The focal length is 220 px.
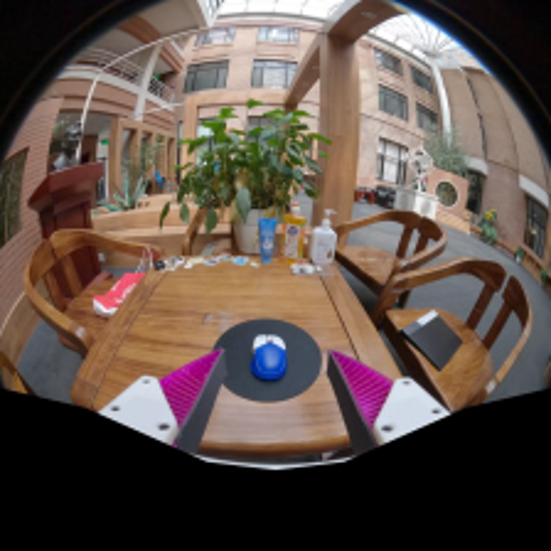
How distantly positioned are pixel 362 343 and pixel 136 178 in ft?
22.025

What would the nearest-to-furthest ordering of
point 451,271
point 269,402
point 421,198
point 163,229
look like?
point 269,402
point 451,271
point 163,229
point 421,198

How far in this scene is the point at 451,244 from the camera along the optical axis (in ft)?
11.106

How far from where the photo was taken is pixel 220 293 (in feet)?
1.906

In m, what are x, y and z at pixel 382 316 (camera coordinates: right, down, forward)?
(0.459, 0.178, 0.836)

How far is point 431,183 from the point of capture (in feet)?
18.389

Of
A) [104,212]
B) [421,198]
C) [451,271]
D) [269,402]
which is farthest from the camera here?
[421,198]

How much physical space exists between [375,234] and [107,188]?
645.8cm

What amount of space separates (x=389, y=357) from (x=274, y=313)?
11.54 inches

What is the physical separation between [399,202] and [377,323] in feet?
18.783

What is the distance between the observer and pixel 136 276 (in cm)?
83.3

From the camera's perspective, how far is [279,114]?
0.910 meters

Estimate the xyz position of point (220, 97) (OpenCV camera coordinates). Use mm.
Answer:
(-1239, -3949, 3395)

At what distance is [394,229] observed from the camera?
387.8 cm

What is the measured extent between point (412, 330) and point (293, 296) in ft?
1.602

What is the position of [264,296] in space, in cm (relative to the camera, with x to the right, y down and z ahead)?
(-3.1, 5.9, 58.5)

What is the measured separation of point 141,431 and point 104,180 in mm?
6516

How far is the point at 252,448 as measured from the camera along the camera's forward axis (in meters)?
0.232

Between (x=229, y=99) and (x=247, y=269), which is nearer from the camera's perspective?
(x=247, y=269)

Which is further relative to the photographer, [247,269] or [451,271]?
[451,271]

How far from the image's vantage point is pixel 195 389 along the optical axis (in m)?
0.097

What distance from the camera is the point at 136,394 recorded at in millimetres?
76
